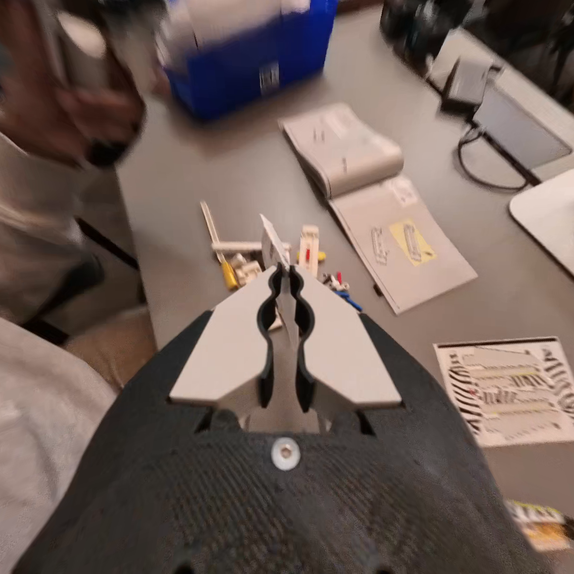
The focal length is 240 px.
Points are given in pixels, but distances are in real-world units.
* **Euclidean point 23,82–point 534,467:** 57 centimetres
* **point 345,91 distance from viewpoint:** 46 centimetres
* **point 415,263–point 570,29 distance:** 239 centimetres
